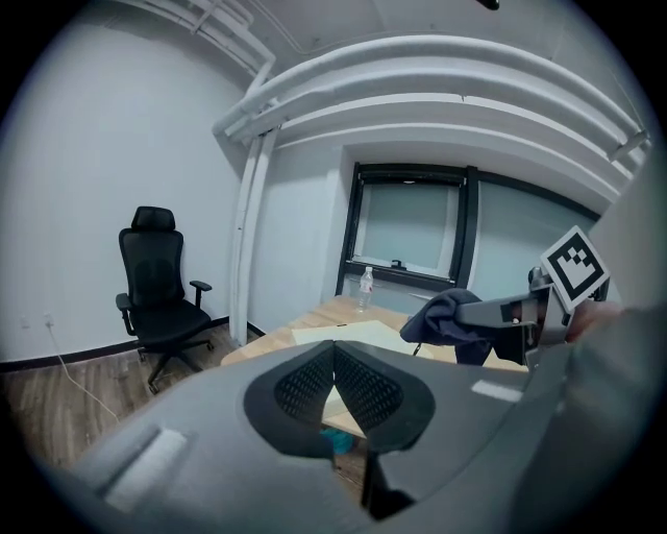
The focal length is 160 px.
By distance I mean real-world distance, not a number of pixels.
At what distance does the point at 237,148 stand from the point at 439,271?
2235 mm

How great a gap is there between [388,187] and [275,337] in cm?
133.2

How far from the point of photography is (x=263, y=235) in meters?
1.420

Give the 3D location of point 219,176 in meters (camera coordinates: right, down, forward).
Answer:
(-1.102, -0.841, 1.221)

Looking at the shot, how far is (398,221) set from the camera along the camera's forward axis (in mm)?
1200

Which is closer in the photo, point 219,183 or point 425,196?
point 425,196

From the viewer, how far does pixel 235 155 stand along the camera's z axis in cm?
129.9

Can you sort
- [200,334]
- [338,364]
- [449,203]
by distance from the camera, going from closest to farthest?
[338,364] < [449,203] < [200,334]

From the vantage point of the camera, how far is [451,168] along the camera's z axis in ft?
3.021

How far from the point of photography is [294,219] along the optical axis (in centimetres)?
123.5

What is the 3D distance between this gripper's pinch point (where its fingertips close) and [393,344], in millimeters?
379

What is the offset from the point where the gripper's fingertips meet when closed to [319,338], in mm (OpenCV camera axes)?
(-45, 152, 296)

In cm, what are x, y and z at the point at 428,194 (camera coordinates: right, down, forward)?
(75.6, -54.4, 107.5)

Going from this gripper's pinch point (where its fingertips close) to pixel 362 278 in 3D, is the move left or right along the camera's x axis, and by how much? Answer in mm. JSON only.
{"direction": "right", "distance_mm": 136}

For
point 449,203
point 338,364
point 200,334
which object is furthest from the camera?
point 200,334

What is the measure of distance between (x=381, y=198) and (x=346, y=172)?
1.209 feet

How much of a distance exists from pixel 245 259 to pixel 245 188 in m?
0.620

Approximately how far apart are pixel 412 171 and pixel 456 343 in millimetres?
1293

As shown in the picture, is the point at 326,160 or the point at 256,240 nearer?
the point at 326,160

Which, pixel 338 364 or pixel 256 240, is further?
pixel 256 240

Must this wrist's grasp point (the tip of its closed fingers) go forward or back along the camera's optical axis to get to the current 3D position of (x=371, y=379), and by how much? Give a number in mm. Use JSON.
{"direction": "back", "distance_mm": 42}

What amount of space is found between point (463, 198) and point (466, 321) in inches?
48.08

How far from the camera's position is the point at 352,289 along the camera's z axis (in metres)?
1.384

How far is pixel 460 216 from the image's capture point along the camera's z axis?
0.945 meters

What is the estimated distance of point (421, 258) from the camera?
3.716 ft

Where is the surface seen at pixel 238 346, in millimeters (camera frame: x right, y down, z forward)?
(-902, 795, 1266)

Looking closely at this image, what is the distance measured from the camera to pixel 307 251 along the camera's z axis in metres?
1.175
